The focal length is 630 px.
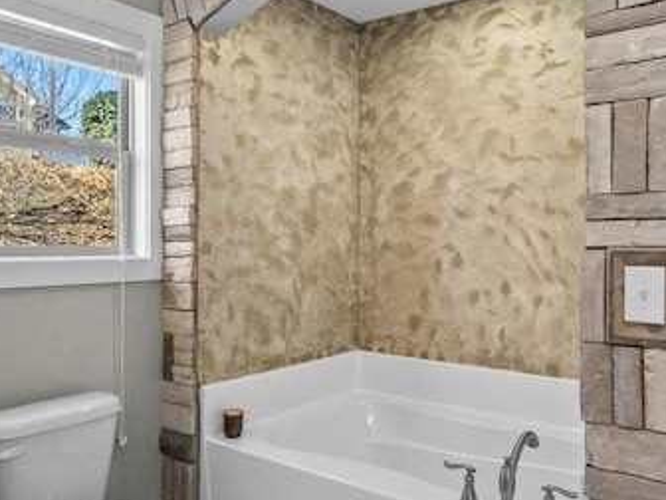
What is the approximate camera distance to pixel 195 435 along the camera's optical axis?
101 inches

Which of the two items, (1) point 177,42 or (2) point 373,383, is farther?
(2) point 373,383

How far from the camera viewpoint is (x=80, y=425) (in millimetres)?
2134

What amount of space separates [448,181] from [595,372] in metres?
1.79

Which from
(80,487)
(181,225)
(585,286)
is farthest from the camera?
(181,225)

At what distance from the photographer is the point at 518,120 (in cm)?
288

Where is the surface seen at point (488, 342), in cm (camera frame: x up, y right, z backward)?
(-44, 75, -299)

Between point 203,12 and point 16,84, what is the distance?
28.3 inches

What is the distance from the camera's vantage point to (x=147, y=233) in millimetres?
2586

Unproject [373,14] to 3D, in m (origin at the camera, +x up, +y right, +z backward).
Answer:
(1.24, 0.22, -3.32)

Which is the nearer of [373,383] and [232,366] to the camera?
[232,366]

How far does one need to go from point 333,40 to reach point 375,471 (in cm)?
218

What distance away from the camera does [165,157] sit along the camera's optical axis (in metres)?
2.63

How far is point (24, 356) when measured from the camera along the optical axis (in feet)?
7.24

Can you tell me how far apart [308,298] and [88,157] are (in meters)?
1.22

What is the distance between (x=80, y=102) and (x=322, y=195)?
1230 mm

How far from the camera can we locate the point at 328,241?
10.8 feet

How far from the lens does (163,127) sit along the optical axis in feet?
8.65

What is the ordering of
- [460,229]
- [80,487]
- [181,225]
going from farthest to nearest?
[460,229] > [181,225] > [80,487]

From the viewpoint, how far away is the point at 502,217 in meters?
2.94

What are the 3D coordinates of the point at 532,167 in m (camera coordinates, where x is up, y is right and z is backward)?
(0.38, 0.91, -2.84)

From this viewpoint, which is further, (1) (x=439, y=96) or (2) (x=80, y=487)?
(1) (x=439, y=96)

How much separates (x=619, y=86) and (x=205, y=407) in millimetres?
1921
